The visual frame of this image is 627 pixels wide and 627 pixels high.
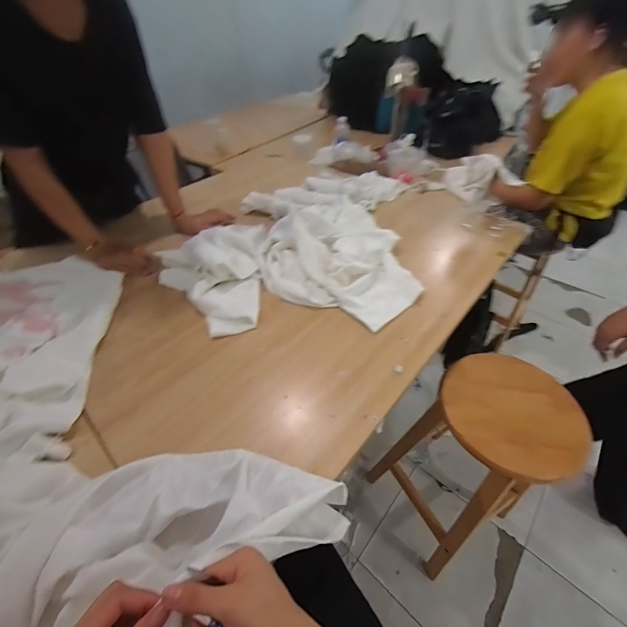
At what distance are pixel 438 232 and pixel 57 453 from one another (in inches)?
45.43

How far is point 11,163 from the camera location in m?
0.726

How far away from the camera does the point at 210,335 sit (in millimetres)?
684

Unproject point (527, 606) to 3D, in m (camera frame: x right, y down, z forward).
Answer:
(0.645, 0.883, 0.917)

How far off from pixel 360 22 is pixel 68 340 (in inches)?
78.13

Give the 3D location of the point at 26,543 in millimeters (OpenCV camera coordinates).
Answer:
(-355, 284, 377)

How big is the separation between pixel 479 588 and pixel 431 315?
92.4 centimetres

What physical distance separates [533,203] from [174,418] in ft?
4.258

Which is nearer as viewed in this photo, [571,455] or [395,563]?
[571,455]

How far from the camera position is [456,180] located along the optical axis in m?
1.246

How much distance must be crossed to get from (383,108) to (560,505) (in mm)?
1740

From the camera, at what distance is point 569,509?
104.9 cm

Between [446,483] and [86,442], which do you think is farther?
[446,483]

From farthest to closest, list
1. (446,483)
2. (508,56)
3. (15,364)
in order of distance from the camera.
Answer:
1. (508,56)
2. (446,483)
3. (15,364)

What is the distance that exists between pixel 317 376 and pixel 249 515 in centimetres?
27.5

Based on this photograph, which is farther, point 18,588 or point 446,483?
point 446,483

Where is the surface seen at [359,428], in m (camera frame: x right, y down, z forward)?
(0.080, 0.202, 0.534)

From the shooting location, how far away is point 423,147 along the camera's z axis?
1.534m

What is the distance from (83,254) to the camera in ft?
2.885

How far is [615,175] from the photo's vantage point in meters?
0.974

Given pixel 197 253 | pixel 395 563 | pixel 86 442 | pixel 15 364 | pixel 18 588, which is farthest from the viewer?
pixel 395 563

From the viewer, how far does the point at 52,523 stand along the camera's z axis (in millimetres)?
390

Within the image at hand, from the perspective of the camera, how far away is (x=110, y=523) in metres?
0.385
